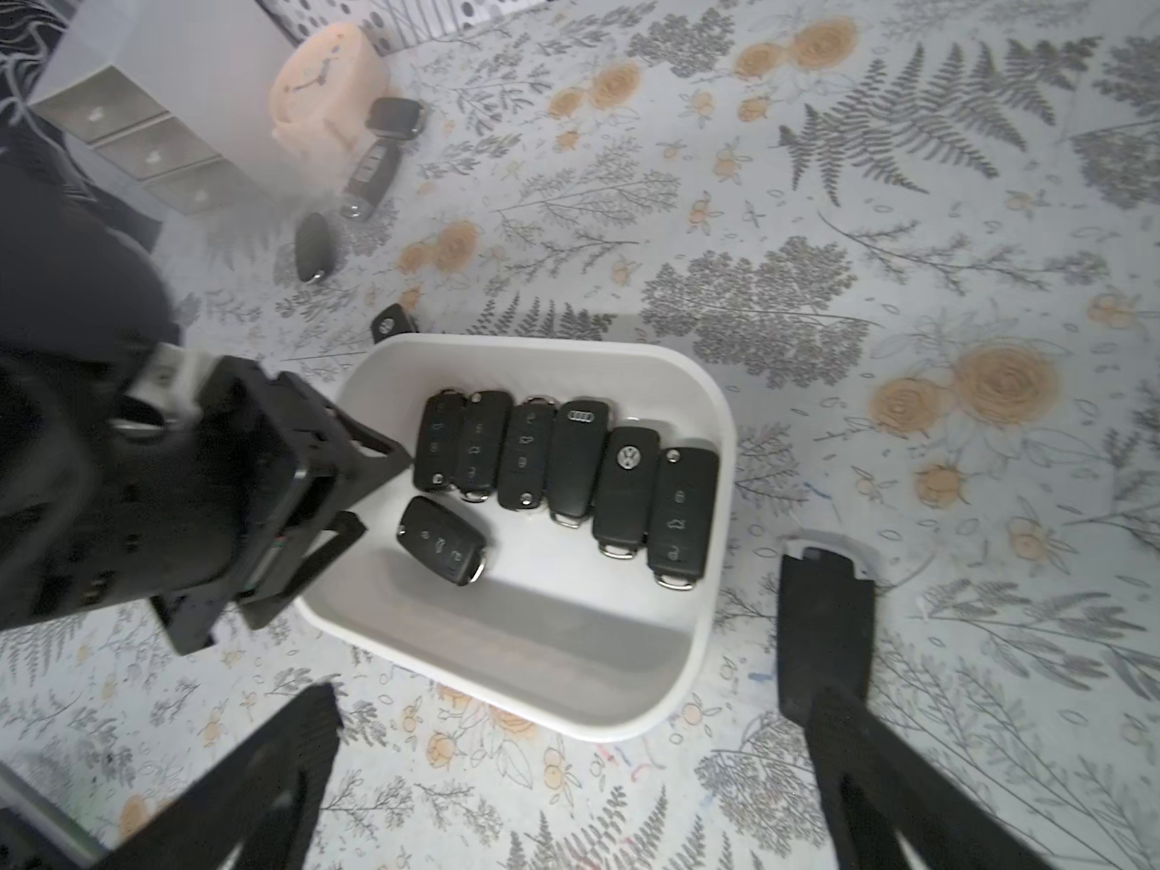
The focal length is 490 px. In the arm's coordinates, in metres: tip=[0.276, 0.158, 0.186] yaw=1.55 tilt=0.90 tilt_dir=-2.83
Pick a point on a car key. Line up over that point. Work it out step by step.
Car key: pixel (441, 541)
Going straight down, the gripper lands at: (678, 678)
Gap right in the picture: about -0.152 m
Gap up in the picture: about 0.065 m
Picture right, in the arm's axes = (cos(yaw), sin(yaw)) = (cos(1.55), sin(1.55)) = (0.021, 1.000)
Picture up, in the arm's axes = (-sin(yaw), cos(yaw)) = (-1.000, 0.021)
Move = gap right * picture right + gap up * picture up = -0.152 * (0.021, 1.000) + 0.065 * (-1.000, 0.021) = (-0.068, -0.151) m
Goal = tip + move = (0.276, 0.158) + (-0.068, -0.151) = (0.208, 0.007) m
Length of the move = sqrt((-0.068)^2 + (-0.151)^2) = 0.166 m
Lined up before moving (within 0.02 m)? 0.166 >= 0.02, so no
